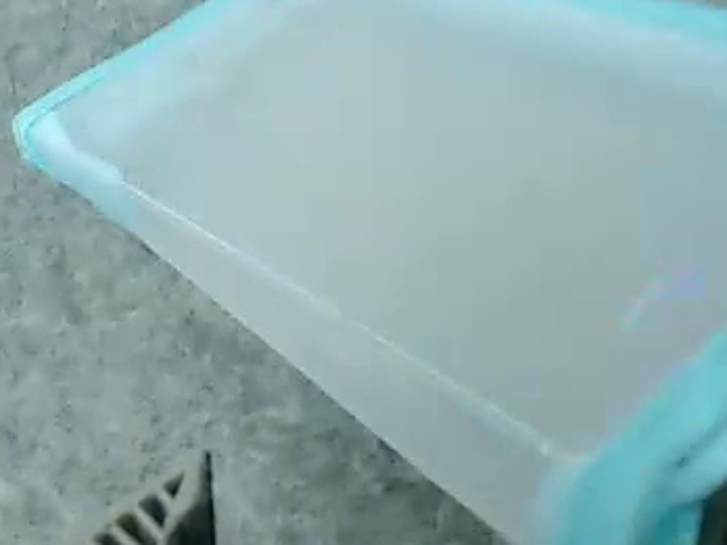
Query: Depth-wise, the surface at (141, 124) or the surface at (504, 245): which comes first? Format: JSON
Result: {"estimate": "surface at (504, 245)"}
Query: Tell me how far into the scene the surface at (220, 326) sits, measured from the camera. Report lengths in m. Format: JSON
Result: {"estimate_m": 0.248}
Query: What's the z-distance of the surface at (312, 172) from the camera? Report lengths in m. Format: JSON
Result: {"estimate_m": 0.261}
Query: I'm wondering how far the surface at (312, 172) is from the surface at (504, 245). Report lengths in m. Format: JSON
Result: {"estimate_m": 0.062}
Query: Where along the depth axis is the surface at (63, 26), counting from the camera? Report lengths in m. Format: JSON
Result: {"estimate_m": 0.318}
